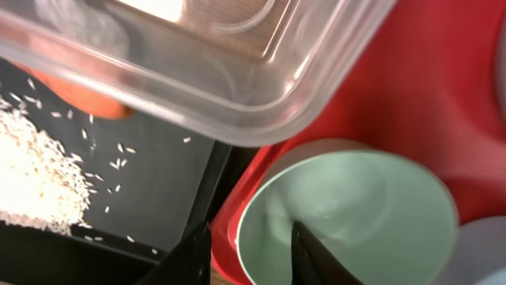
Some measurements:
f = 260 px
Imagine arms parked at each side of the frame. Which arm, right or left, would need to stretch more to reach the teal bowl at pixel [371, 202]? Left.
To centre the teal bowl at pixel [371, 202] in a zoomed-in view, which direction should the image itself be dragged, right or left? Left.
